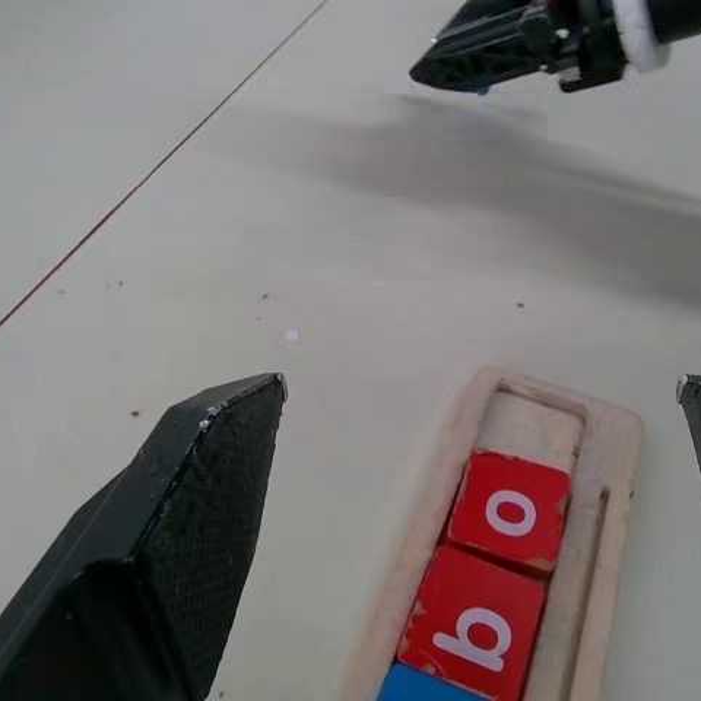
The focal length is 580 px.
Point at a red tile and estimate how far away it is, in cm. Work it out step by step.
Location: (470, 628)
Edges: (416, 601), (532, 648)
Apparent size = sqrt((532 - 416)^2 + (648 - 601)^2) = 125 px
Real size ≈ 3.2 cm
Distance = focal length * real size / apparent size = 580 * 3.2 / 125 = 14.8 cm
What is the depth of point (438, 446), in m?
0.19
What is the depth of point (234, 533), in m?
0.08
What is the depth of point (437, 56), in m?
0.28
